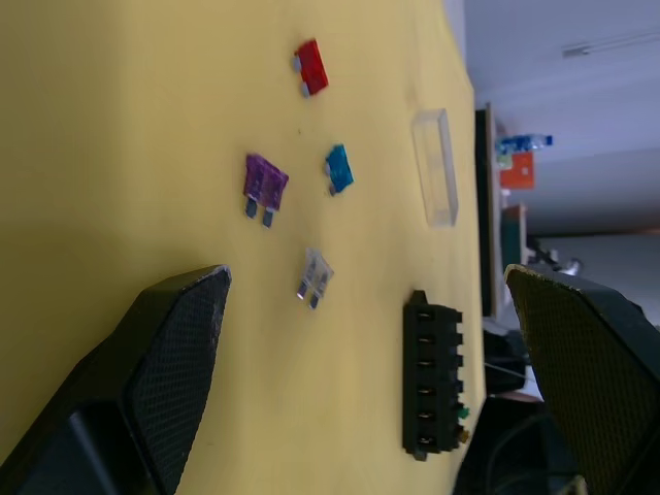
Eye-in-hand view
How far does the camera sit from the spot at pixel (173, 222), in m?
0.093
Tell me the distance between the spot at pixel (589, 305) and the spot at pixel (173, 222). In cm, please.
8.6
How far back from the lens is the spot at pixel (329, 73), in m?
0.173
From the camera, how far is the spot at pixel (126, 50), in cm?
8.4
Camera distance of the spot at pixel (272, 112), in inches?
5.2
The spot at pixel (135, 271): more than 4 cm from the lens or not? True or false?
True
